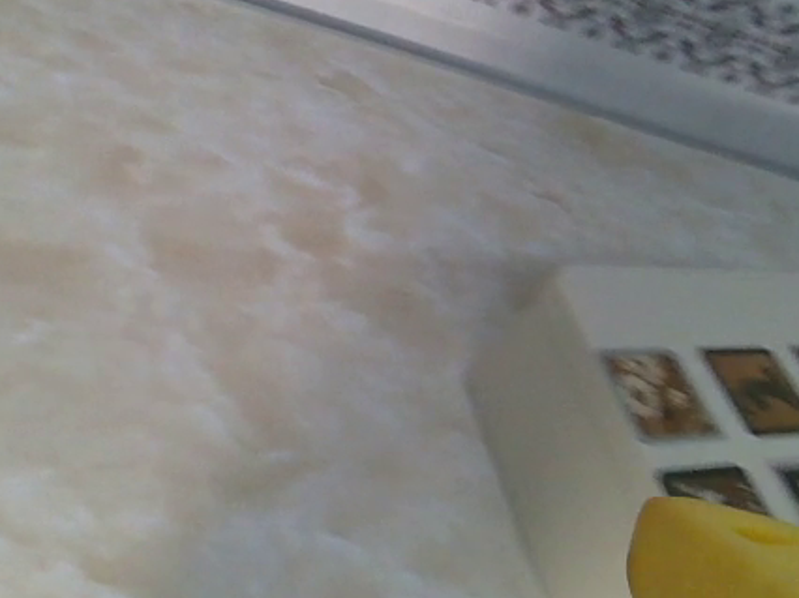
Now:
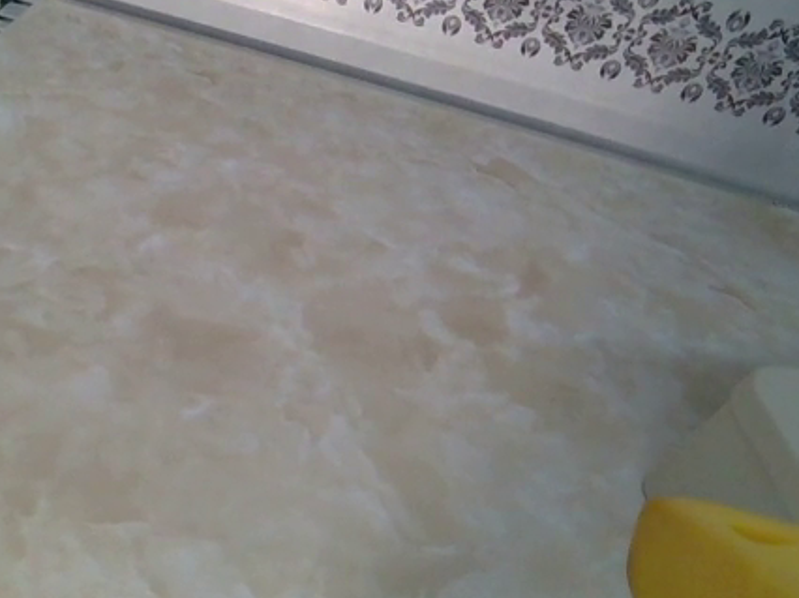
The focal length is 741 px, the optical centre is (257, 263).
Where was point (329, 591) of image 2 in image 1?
[168, 504]
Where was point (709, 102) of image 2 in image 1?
[537, 15]
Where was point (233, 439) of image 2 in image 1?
[68, 362]
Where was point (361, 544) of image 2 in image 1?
[200, 456]
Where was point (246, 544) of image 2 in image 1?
[83, 466]
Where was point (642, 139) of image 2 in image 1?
[478, 52]
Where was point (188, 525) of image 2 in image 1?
[22, 452]
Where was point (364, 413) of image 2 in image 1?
[204, 328]
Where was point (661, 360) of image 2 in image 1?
[487, 264]
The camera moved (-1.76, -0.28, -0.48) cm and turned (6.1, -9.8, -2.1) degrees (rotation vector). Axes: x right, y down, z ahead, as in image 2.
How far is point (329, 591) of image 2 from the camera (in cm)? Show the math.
Match in image 1: (168, 504)
Lens distortion: small
Corrected for the turn = (168, 504) rotated by (-6.1, 9.8, 2.1) degrees = (284, 592)
Shift in x = 284 - 329 = -45 px
Pixels from centre = 284 - 257 = 27 px
Depth = (focal length * move right - pixels from centre * move ahead) / shift = (741 * (-1.76) - 27 * (-0.48)) / (-45) = (-1304.16 - (-12.96)) / (-45) = -1291.2 / (-45) = 28.7 cm
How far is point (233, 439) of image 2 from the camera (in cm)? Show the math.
Match in image 1: (68, 362)
Lens distortion: small
Corrected for the turn = (68, 362) rotated by (-6.1, 9.8, 2.1) degrees = (191, 435)
Shift in x = 191 - 233 = -42 px
Pixels from centre = 191 - 257 = -66 px
Depth = (focal length * move right - pixels from centre * move ahead) / shift = (741 * (-1.76) - (-66) * (-0.48)) / (-42) = (-1304.16 - 31.68) / (-42) = -1335.84 / (-42) = 31.8 cm
